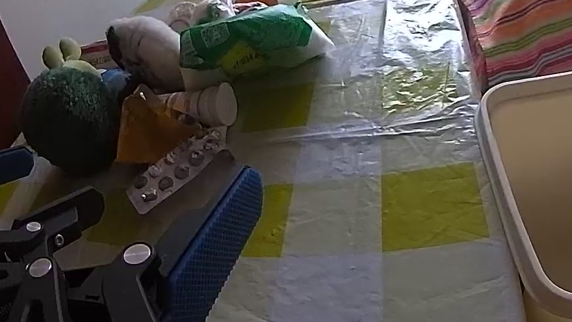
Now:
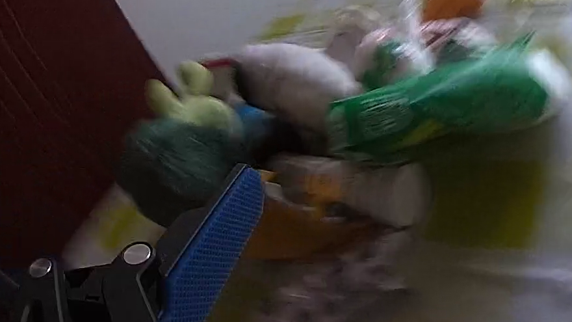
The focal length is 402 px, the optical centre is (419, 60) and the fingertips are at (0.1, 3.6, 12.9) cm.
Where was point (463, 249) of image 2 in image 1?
[265, 131]
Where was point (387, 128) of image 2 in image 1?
[217, 38]
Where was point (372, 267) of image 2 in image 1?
[208, 139]
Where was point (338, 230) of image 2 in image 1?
[184, 130]
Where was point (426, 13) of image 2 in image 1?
out of view
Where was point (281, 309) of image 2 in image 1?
[149, 182]
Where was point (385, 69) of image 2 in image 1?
[213, 16]
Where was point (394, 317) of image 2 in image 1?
[224, 174]
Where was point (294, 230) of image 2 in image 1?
[155, 134]
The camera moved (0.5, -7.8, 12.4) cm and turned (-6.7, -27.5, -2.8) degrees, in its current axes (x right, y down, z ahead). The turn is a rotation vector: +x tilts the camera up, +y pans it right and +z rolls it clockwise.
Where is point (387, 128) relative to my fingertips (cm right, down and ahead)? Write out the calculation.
Same point in image 1: (217, 38)
Lens distortion: noticeable, but triangulation still works here
Without the rotation = (217, 38) rotated by (6.7, 27.5, 2.8) degrees = (426, -10)
Disparity in y = -10 - 128 = -138 px
Pixels from centre = -10 - 60 = -70 px
Depth = (focal length * move down - pixels from centre * move ahead) / disparity = (402 * (-7.8) - (-70) * 12.4) / (-138) = (-3135.6 - (-868)) / (-138) = -2267.6 / (-138) = 16.4 cm
Right of the camera = (x - centre x) * depth / focal length = (387 - 419) * 16.4 / 402 = -1.3 cm
Down from the camera = (y - centre y) * depth / focal length = (128 - 60) * 16.4 / 402 = 2.8 cm
From the fingertips = (right, down, depth) - fingertips = (-1.3, 2.8, 16.4) - (0.1, 3.6, 12.9) = (-1.4, -0.8, 3.5) cm
Between the fingers? no
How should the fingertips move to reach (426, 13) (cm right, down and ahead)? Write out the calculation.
Same point in image 1: out of view, so can't triangulate
Depth ~ 34.4 cm
Right of the camera = (x - centre x) * depth / focal length = (426 - 419) * 34.4 / 402 = 0.6 cm
Down from the camera = (y - centre y) * depth / focal length = (13 - 60) * 34.4 / 402 = -4.0 cm
From the fingertips = (right, down, depth) - fingertips = (0.6, -4.0, 34.4) - (0.1, 3.6, 12.9) = (0.5, -7.6, 21.5) cm
Between the fingers? no
